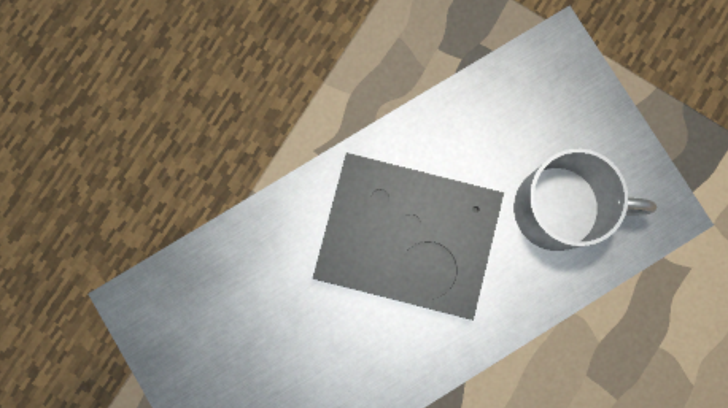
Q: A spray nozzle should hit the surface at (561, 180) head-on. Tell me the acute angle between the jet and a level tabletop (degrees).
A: 90°
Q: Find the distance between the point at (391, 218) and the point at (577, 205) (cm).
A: 18 cm
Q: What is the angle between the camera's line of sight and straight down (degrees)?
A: 6°
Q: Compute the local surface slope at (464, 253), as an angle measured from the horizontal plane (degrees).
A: 1°
